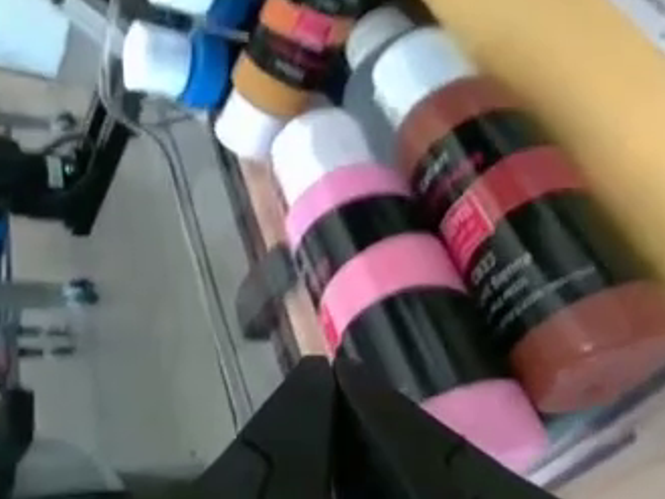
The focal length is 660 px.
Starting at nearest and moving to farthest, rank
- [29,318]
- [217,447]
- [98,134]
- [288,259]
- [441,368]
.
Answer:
[441,368] < [288,259] < [98,134] < [217,447] < [29,318]

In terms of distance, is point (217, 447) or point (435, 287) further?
point (217, 447)

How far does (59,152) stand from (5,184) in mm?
66

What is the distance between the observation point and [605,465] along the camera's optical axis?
203 millimetres

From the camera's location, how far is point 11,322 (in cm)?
333.1

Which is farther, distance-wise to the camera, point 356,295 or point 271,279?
point 271,279

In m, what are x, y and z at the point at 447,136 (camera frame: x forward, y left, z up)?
(0.203, -0.034, 0.034)

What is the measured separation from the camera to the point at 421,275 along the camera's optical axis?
189 millimetres

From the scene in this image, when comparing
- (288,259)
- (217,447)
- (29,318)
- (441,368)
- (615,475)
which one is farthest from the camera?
(29,318)

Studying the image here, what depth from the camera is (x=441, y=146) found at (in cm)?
20.3

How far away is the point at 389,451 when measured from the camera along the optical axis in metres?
0.07

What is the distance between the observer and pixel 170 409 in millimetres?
2549

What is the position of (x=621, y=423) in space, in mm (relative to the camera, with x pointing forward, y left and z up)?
(200, -84, -51)

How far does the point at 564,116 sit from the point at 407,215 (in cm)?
5.2

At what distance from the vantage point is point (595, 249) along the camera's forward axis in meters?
0.18

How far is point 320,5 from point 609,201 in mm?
126

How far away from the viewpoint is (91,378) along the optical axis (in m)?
3.36

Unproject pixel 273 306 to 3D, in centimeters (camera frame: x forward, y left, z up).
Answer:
(35.9, 3.3, -3.1)

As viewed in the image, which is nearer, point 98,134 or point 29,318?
point 98,134

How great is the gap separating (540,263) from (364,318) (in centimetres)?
4.9

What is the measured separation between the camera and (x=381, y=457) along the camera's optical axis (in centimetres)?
7.3

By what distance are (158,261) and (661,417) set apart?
266.7cm

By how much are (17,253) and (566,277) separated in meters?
3.62
